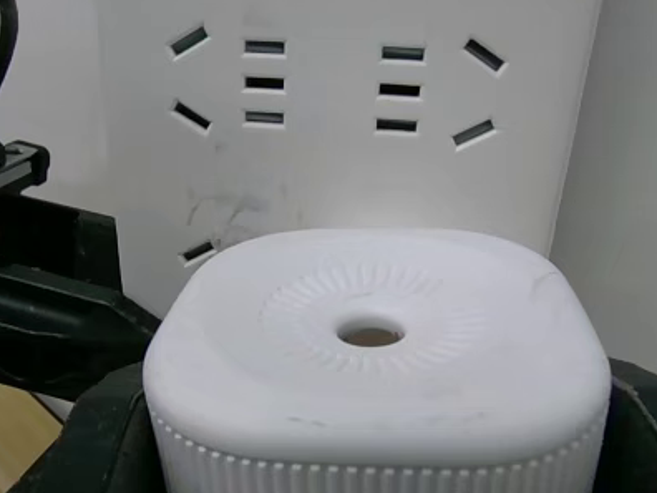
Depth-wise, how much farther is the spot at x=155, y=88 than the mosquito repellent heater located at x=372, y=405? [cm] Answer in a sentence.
With the mosquito repellent heater located at x=372, y=405 set to zero depth, the spot at x=155, y=88 sits at 4.5 centimeters.
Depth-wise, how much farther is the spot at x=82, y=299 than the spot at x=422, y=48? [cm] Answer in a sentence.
With the spot at x=422, y=48 set to zero depth, the spot at x=82, y=299 sits at 2.4 centimeters.
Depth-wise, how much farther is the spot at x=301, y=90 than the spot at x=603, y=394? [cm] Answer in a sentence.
With the spot at x=603, y=394 set to zero depth, the spot at x=301, y=90 sits at 3.7 centimeters.
